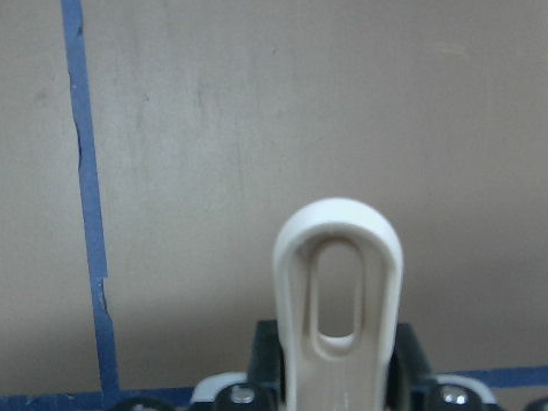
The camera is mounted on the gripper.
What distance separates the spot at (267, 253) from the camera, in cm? 26.1 cm
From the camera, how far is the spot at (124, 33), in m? 0.278 m
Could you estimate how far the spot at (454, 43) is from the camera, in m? 0.252 m
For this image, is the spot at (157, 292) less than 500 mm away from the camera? Yes
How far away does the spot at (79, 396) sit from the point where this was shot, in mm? 273 mm
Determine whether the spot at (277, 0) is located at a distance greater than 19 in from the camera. No
